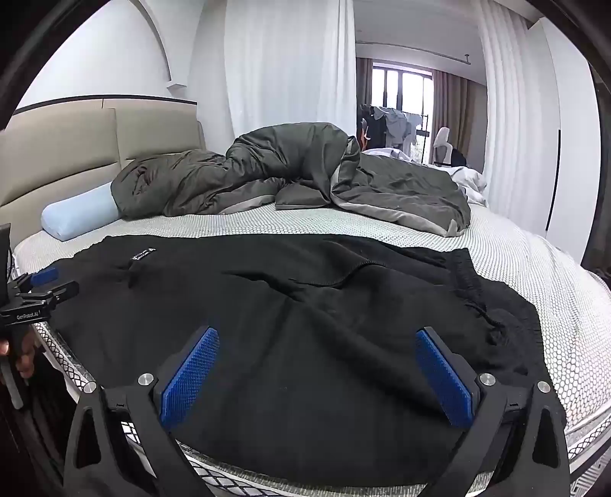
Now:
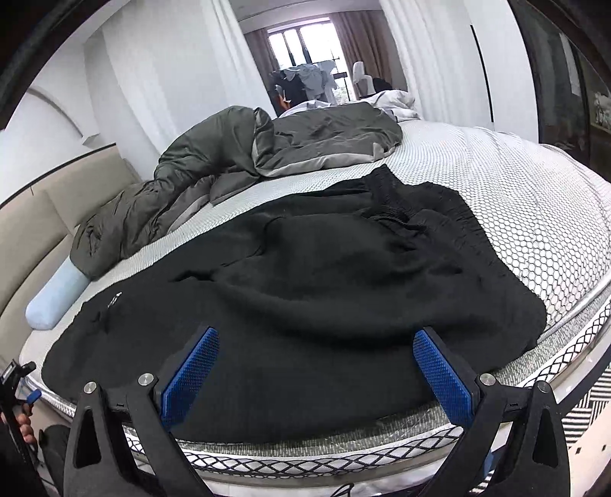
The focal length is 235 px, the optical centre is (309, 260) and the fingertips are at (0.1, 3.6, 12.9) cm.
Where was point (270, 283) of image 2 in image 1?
[357, 324]
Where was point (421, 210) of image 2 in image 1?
[498, 309]
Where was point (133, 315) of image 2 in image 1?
[167, 283]
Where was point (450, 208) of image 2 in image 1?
[524, 317]
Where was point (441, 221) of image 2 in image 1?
[516, 326]
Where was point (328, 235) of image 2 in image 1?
[426, 302]
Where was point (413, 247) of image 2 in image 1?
[495, 343]
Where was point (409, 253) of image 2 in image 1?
[493, 347]
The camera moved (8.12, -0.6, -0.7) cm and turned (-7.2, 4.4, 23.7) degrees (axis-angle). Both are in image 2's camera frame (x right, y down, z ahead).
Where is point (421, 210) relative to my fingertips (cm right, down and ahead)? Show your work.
Match in image 1: (498, 309)
Lens distortion: too large to triangulate
Estimated depth ≈ 21.7 cm
Right of the camera ≈ 11.5 cm
Down from the camera ≈ -5.1 cm
Offset = (right, down, depth) − fingertips = (11.5, -5.1, 21.7) − (0.1, 3.6, 12.9) = (11.4, -8.7, 8.8) cm
Would closing now pinch that exact spot? no
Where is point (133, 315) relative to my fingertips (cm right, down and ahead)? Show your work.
Match in image 1: (167, 283)
Lens distortion: too large to triangulate
Estimated depth ≈ 23.3 cm
Right of the camera ≈ -22.7 cm
Down from the camera ≈ 7.1 cm
Offset = (right, down, depth) − fingertips = (-22.7, 7.1, 23.3) − (0.1, 3.6, 12.9) = (-22.8, 3.5, 10.4) cm
Would closing now pinch that exact spot? no
